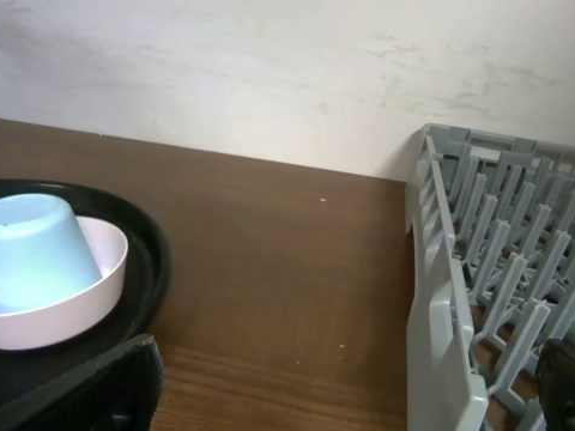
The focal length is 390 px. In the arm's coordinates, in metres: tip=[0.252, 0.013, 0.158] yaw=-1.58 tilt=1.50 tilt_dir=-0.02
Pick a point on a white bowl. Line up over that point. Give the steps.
White bowl: at (34, 328)
Where the gripper would land: below the picture
Offset right in the picture: about -0.198 m
Offset up in the picture: about 0.128 m
Picture right, in the arm's axes = (cos(yaw), sin(yaw)) = (cos(-1.58), sin(-1.58)) = (-0.009, -1.000)
Picture up, in the arm's axes = (-sin(yaw), cos(yaw)) = (1.000, -0.009)
Move = offset right * picture right + offset up * picture up = -0.198 * (-0.009, -1.000) + 0.128 * (1.000, -0.009) = (0.130, 0.197) m
Target = tip + move = (0.252, 0.013) + (0.130, 0.197) = (0.382, 0.210) m
Length of the move = sqrt(0.130^2 + 0.197^2) = 0.236 m
Lined up to begin with (within 0.02 m)? 0.236 >= 0.02, so no
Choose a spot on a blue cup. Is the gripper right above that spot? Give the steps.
Blue cup: at (34, 262)
Where the gripper would land: below the picture
Offset right in the picture: about -0.198 m
Offset up in the picture: about 0.145 m
Picture right, in the arm's axes = (cos(yaw), sin(yaw)) = (cos(-1.58), sin(-1.58)) = (-0.009, -1.000)
Picture up, in the arm's axes = (-sin(yaw), cos(yaw)) = (1.000, -0.009)
Move = offset right * picture right + offset up * picture up = -0.198 * (-0.009, -1.000) + 0.145 * (1.000, -0.009) = (0.147, 0.197) m
Target = tip + move = (0.252, 0.013) + (0.147, 0.197) = (0.399, 0.210) m
Length of the move = sqrt(0.147^2 + 0.197^2) = 0.246 m
Lined up (within 0.02 m)? 0.246 >= 0.02, so no
